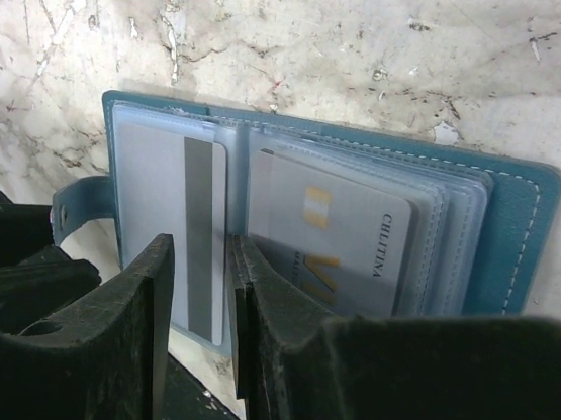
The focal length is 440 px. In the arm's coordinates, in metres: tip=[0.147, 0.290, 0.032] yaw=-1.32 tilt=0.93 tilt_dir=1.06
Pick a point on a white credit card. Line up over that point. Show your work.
White credit card: at (330, 224)
Where the gripper would land: (224, 234)
Offset right in the picture ≈ 0.042 m
Offset up in the picture ≈ 0.015 m
Picture right, in the arm's axes = (cos(yaw), sin(yaw)) = (cos(-1.32), sin(-1.32)) = (0.248, -0.969)
Picture up, in the arm's axes = (-sin(yaw), cos(yaw)) = (0.969, 0.248)
Move = offset right · picture right + offset up · picture up = 0.042 · (0.248, -0.969) + 0.015 · (0.969, 0.248) = (0.025, -0.037) m
Target = tip + move = (0.147, 0.290) + (0.025, -0.037) = (0.172, 0.253) m
Length of the move = √(0.025² + (-0.037)²) = 0.045 m
Lined up before the move (within 0.02 m)? 0.045 ≥ 0.02, so no
